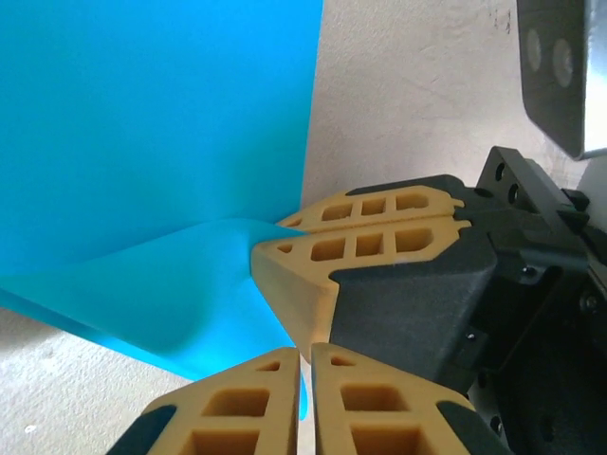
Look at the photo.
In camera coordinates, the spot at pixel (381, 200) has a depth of 0.122 metres.
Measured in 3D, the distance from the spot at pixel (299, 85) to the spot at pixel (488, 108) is 0.155 metres.
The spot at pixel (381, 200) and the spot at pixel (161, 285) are 0.073 metres apart.
